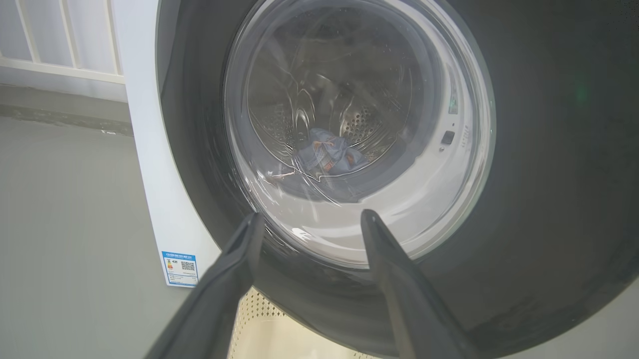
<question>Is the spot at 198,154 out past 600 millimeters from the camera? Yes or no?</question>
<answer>no</answer>
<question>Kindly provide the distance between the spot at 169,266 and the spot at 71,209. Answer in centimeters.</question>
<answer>Roughly 45.7 centimeters in a straight line.</answer>
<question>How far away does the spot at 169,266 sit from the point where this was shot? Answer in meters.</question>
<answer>Roughly 0.504 meters.</answer>
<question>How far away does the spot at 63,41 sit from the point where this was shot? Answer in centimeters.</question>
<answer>84.4 centimeters or so.</answer>
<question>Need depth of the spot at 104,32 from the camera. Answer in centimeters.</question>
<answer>It's 84.1 centimeters away.</answer>
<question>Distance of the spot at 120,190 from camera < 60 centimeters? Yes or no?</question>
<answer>no</answer>
